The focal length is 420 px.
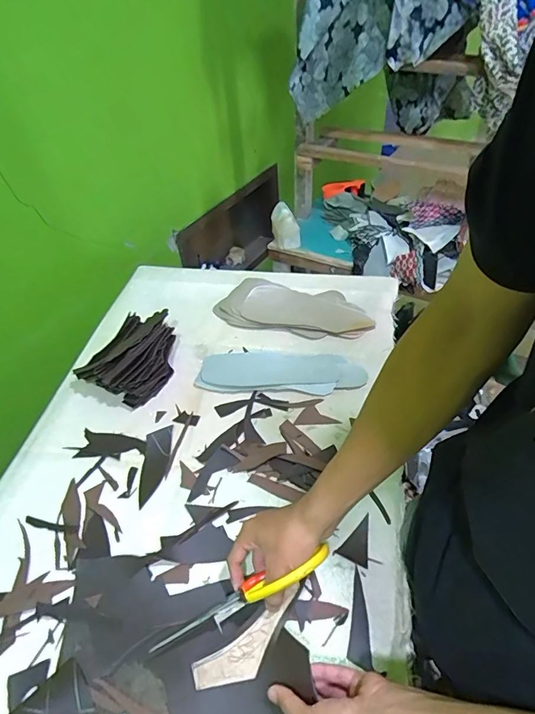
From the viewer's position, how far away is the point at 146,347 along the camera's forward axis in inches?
27.88

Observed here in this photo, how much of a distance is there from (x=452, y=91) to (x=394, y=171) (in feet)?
0.866

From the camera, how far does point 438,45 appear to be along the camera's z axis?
869mm

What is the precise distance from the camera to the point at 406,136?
1.121m

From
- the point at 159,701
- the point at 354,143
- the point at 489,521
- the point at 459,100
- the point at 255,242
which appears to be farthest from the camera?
the point at 255,242

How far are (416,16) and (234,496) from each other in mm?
974

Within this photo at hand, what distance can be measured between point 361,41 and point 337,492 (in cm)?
95.0

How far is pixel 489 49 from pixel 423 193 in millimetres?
518

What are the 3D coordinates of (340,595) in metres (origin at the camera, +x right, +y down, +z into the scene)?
(0.089, 0.290, 0.512)

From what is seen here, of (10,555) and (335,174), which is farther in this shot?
(335,174)

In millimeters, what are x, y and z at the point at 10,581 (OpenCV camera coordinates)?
(-329, 287, 539)

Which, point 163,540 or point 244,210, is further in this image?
point 244,210

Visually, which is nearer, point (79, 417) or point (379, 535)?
point (379, 535)

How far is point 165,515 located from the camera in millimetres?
593

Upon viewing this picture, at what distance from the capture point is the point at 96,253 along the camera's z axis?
3.965 feet

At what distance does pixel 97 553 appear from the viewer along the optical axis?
1.813 feet

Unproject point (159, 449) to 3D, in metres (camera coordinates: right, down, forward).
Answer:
(-0.169, 0.145, 0.659)

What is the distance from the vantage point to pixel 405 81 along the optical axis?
3.485 feet

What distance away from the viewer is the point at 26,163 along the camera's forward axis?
2.444ft

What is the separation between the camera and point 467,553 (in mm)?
363

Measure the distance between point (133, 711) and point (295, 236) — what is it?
3.497 feet

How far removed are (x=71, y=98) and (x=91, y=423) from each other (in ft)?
1.751

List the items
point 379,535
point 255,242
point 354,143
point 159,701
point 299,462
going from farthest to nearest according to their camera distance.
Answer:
point 255,242, point 354,143, point 299,462, point 379,535, point 159,701
